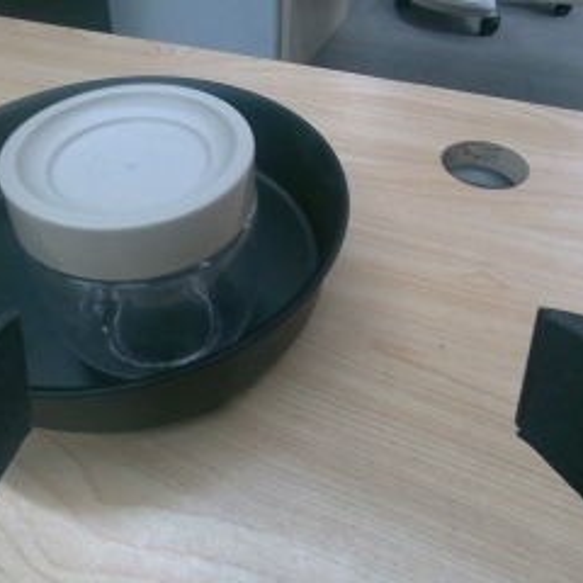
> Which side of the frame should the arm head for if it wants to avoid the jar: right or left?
Right
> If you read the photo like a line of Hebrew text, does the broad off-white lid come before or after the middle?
After
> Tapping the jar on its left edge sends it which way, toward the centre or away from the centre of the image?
Toward the centre
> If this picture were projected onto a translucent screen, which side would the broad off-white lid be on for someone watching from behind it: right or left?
Right
